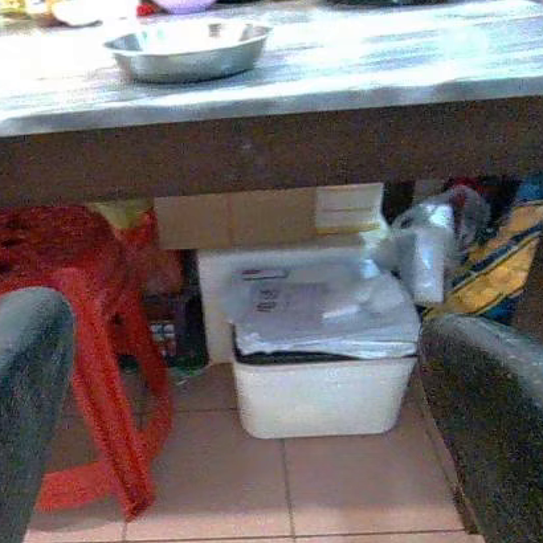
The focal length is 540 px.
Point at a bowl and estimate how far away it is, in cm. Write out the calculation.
Pixel: (164, 62)
Edges: (110, 51), (261, 51)
Span in the image = 261 − 110 = 151 px
Actual span ≈ 13.1 cm
Depth = focal length × actual span / span in the image = 540 × 13.1 / 151 = 46.8 cm
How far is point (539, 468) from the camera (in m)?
0.068
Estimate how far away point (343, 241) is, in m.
1.053
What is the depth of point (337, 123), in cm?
45.4
